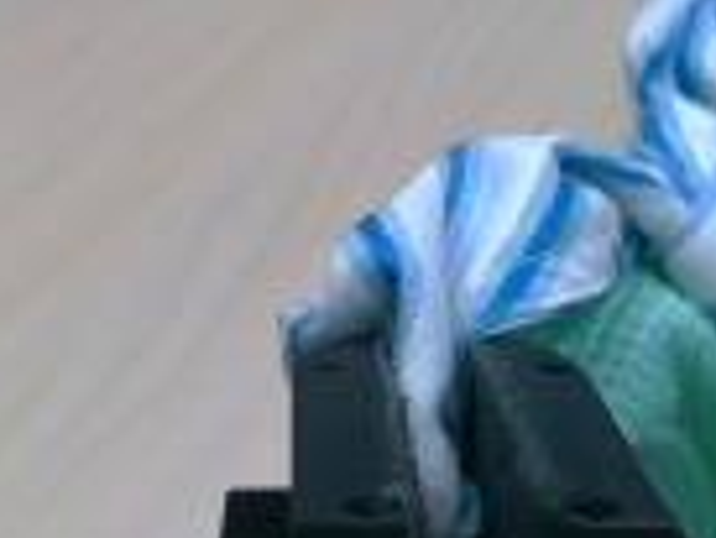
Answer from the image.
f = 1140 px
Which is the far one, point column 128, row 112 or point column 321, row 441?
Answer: point column 128, row 112
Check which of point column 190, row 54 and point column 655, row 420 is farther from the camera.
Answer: point column 190, row 54
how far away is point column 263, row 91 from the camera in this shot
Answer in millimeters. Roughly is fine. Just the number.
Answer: 394
